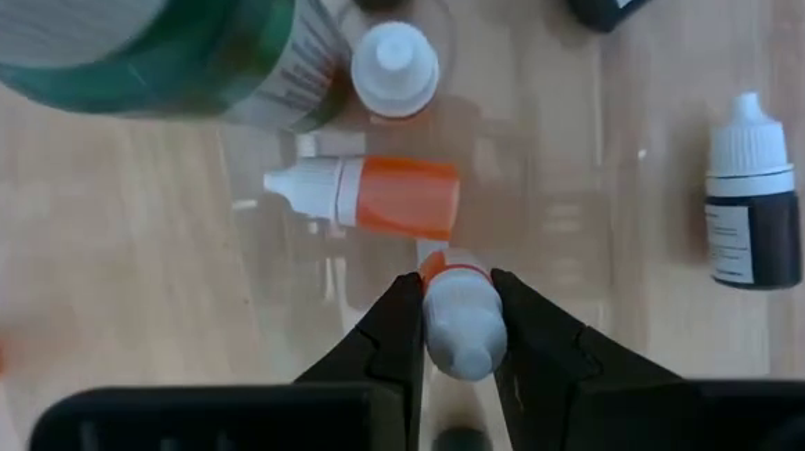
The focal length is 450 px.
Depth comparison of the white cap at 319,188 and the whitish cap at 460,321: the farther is the white cap.
